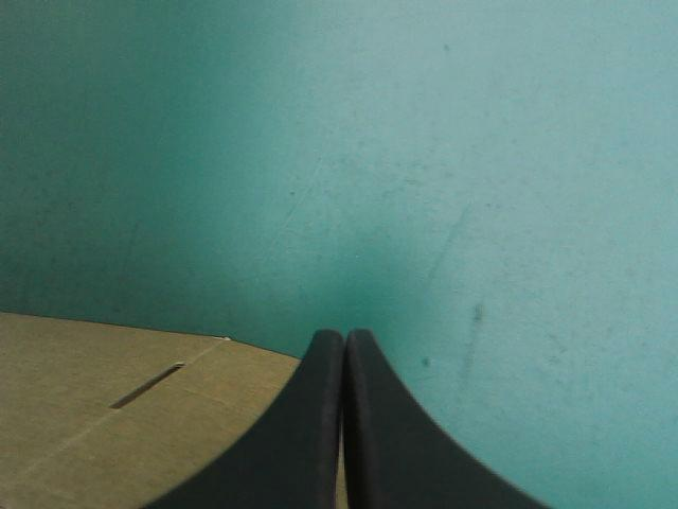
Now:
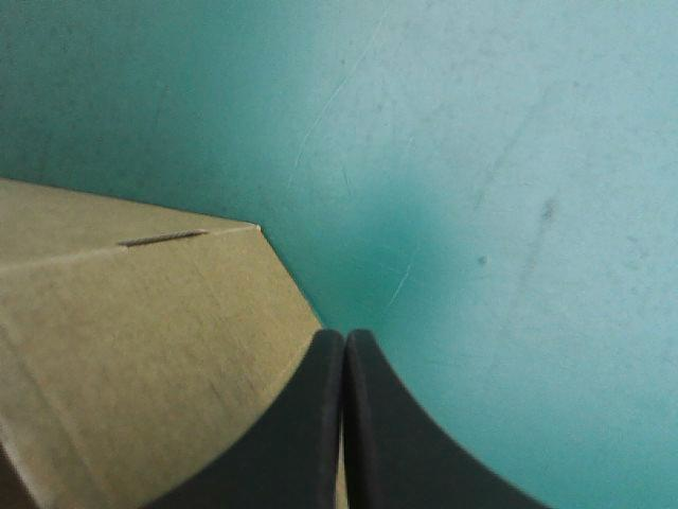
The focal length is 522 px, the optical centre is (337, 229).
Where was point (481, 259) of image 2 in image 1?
[425, 360]
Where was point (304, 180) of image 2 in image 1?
[264, 298]
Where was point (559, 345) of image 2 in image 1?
[500, 436]
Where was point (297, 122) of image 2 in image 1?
[255, 247]
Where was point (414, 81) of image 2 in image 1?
[355, 208]
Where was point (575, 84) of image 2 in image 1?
[489, 206]
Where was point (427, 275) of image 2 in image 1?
hidden
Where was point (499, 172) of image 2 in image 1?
[433, 282]
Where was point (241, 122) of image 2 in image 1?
[206, 249]
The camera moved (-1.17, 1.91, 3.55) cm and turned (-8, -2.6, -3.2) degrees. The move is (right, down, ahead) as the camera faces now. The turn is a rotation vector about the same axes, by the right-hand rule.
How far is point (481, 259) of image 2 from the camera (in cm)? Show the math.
Match in image 1: (425, 360)
Lens distortion: small
Corrected for the turn = (425, 360) rotated by (8, 2.6, 3.2) degrees = (442, 291)
Parallax in x = 442 - 481 = -39 px
Pixels from centre = 442 - 337 = 105 px
Depth = (focal length * move right - pixels from centre * move ahead) / parallax = (522 * (-1.17) - 105 * 3.55) / (-39) = (-610.74 - 372.75) / (-39) = -983.49 / (-39) = 25.2 cm
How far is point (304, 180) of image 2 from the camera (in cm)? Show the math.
Match in image 1: (264, 298)
Lens distortion: small
Corrected for the turn = (264, 298) rotated by (8, 2.6, 3.2) degrees = (287, 221)
Parallax in y = 221 - 180 = 41 px
Pixels from centre = 221 - 229 = -8 px
Depth = (focal length * move down - pixels from centre * move ahead) / parallax = (522 * 1.91 - (-8) * 3.55) / 41 = (997.02 - (-28.4)) / 41 = 1025.42 / 41 = 25.0 cm
